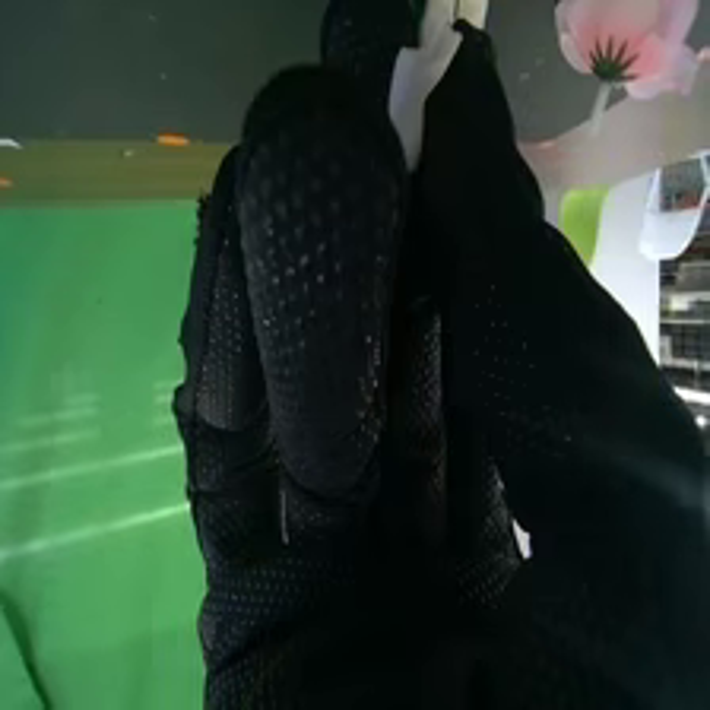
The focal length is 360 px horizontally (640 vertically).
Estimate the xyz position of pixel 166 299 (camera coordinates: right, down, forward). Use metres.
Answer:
(-0.608, -0.095, 1.127)

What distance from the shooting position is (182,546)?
46.97 inches

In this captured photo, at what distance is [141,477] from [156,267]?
380 mm

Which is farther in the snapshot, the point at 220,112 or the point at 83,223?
the point at 83,223

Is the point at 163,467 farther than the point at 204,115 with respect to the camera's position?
Yes

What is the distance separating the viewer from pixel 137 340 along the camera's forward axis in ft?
3.644

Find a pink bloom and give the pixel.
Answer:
(616, 39)

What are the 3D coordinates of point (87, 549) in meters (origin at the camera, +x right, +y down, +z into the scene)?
(-0.839, 0.343, 1.097)

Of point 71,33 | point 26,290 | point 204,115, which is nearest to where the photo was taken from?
point 71,33

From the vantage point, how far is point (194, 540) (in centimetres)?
120.5

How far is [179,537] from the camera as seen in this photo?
3.899 feet

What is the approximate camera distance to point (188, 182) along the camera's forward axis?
0.309 meters

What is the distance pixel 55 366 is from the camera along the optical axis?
3.436 feet

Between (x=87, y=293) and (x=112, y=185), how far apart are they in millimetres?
991

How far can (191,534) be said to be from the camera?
1.202 meters

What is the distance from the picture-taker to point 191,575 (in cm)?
121.0

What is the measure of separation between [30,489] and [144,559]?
326mm

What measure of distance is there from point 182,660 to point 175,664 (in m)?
0.020
